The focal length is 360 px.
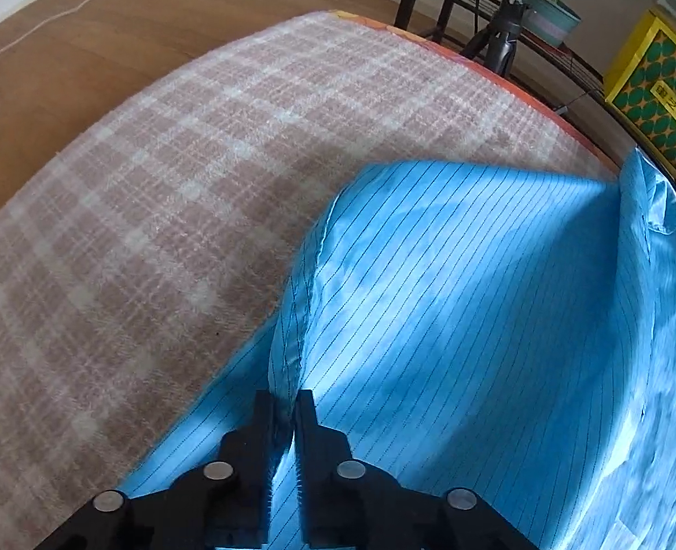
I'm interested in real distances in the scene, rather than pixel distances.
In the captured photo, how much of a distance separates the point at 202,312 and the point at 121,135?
139 millimetres

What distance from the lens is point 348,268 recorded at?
0.14 m

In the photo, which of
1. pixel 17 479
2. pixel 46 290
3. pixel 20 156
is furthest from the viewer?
pixel 20 156

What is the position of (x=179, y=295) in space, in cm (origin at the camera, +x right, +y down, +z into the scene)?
(-6.8, 0.8, 14.3)

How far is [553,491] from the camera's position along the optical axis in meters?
0.11

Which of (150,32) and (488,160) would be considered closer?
(488,160)

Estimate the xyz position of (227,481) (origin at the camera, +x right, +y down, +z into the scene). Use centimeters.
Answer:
(-2.3, 4.4, 6.5)

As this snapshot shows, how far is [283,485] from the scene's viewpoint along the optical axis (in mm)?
107

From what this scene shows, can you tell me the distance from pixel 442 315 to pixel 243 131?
0.15 m

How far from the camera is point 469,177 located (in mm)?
161

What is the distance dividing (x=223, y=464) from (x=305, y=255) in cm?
8.2

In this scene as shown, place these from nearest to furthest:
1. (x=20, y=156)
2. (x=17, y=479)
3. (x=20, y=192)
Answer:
(x=17, y=479)
(x=20, y=192)
(x=20, y=156)

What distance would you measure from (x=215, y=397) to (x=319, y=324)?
0.153ft

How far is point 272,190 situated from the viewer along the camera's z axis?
0.571ft

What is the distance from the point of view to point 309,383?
0.398ft

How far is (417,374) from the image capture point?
133 millimetres

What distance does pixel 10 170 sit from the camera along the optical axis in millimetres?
470

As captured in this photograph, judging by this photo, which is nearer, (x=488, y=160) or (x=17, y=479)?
(x=17, y=479)

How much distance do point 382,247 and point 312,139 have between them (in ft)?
0.30

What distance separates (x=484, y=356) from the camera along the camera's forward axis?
0.465ft

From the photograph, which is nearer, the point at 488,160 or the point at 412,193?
the point at 412,193

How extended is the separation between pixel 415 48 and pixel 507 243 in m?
0.22

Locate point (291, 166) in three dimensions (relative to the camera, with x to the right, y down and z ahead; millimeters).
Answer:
(-24, -58, 183)
